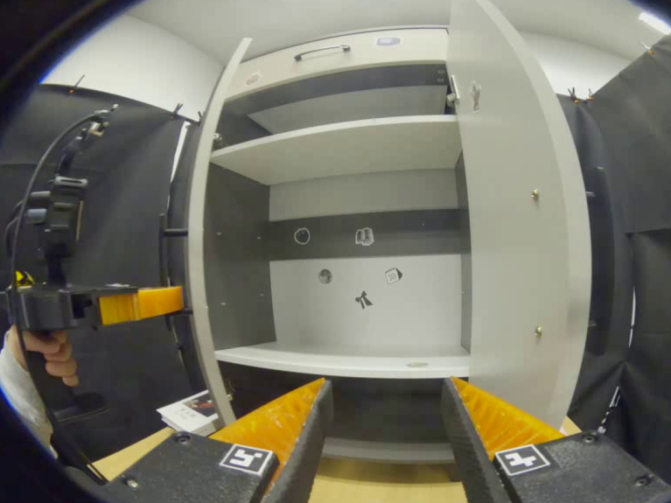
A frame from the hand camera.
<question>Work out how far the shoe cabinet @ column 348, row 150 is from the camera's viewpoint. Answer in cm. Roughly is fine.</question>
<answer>41 centimetres</answer>
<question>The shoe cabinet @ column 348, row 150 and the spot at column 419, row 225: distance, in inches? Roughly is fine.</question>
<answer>8 inches</answer>
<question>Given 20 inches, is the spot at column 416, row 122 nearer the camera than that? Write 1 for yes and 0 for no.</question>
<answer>1</answer>
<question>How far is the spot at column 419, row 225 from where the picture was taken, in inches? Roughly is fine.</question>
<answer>19 inches</answer>
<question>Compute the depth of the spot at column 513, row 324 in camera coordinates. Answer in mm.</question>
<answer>147 millimetres</answer>
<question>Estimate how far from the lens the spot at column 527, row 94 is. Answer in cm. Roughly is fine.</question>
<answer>9 centimetres</answer>
